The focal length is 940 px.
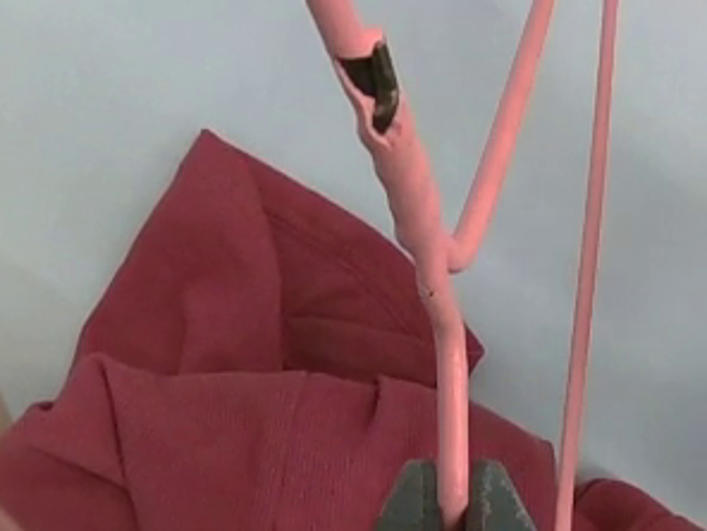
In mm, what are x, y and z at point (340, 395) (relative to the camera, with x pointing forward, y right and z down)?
(306, -4, 43)

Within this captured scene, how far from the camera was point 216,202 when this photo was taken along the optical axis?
1.166ft

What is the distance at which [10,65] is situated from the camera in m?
0.381

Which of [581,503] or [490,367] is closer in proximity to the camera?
[581,503]

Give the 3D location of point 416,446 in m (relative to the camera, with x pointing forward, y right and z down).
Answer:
(0.307, 0.021, 0.060)

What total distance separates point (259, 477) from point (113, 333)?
0.098 m

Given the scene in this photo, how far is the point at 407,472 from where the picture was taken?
0.446 feet

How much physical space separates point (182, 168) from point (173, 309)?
2.08 inches

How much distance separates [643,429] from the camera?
1.129 ft

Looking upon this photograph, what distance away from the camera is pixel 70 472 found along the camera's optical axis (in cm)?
27.6

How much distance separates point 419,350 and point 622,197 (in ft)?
0.329

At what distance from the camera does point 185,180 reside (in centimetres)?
36.0

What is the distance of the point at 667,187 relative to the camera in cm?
36.0

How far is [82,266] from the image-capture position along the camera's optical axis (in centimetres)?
36.6

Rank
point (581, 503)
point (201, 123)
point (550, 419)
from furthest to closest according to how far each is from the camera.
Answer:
point (201, 123) → point (550, 419) → point (581, 503)

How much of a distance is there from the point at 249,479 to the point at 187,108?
0.519ft

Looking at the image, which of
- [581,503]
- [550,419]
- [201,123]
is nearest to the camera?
[581,503]

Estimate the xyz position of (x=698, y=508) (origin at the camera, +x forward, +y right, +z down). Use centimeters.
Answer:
(33.8, 13.2, 9.2)

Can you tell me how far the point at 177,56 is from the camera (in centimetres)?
37.9

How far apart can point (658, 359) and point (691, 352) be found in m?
0.014

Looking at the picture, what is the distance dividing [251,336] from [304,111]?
93 mm

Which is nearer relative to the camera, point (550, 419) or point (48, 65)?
point (550, 419)

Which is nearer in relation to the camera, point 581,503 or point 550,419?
point 581,503
